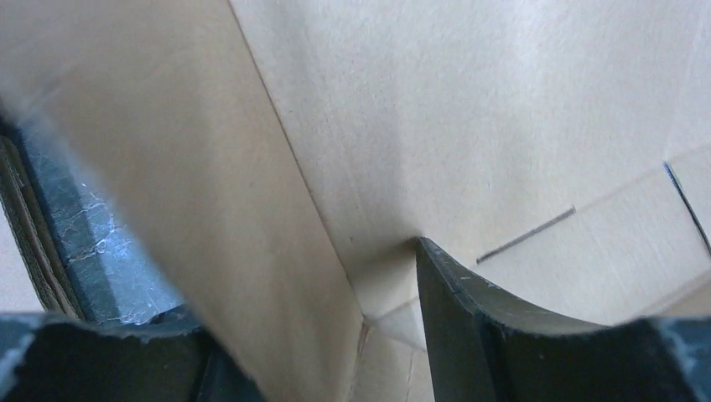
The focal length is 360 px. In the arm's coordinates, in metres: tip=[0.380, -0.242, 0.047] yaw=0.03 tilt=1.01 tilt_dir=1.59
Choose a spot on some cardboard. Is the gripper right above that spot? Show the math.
Cardboard: at (336, 133)
Going straight down, the gripper lands at: (356, 247)
Offset right in the picture ~ -0.009 m
Offset up in the picture ~ 0.057 m
Picture right, in the arm's axes = (cos(yaw), sin(yaw)) = (cos(0.03), sin(0.03)) = (1.000, 0.030)
Picture up, in the arm's axes = (-sin(yaw), cos(yaw)) = (-0.030, 1.000)
Move = offset right * picture right + offset up * picture up = -0.009 * (1.000, 0.030) + 0.057 * (-0.030, 1.000) = (-0.011, 0.057) m
New position = tip + move = (0.380, -0.242) + (-0.011, 0.057) = (0.369, -0.185) m
Distance to move = sqrt((-0.011)**2 + 0.057**2) = 0.058 m
Lined up (within 0.02 m)? 0.058 >= 0.02, so no
